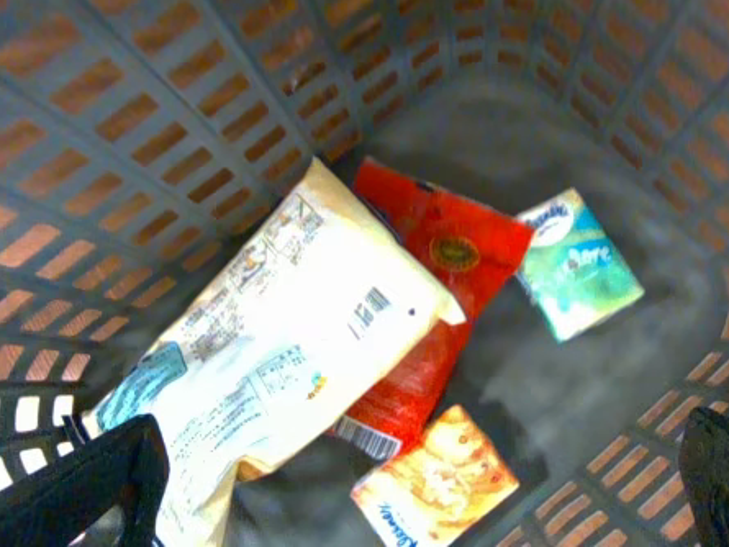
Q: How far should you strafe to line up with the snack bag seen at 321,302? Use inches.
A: It's 2.1 in left.
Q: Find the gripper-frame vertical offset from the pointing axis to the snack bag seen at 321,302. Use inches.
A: The TCP, moving up or down in the tool frame to center on the snack bag seen at 321,302, needs to go 2.8 in down.
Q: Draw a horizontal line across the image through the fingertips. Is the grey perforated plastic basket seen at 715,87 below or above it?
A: The grey perforated plastic basket seen at 715,87 appears above the fingertips in the image.
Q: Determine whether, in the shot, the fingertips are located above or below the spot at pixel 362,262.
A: In the shot, the fingertips are below the spot at pixel 362,262.
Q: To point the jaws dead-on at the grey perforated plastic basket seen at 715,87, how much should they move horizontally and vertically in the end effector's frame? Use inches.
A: Move the gripper 5.0 in right and 1.4 in up.
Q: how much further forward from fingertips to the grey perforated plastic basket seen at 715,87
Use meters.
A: Estimated 0.171 m.
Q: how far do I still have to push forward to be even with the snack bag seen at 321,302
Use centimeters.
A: Something like 16.3 cm.
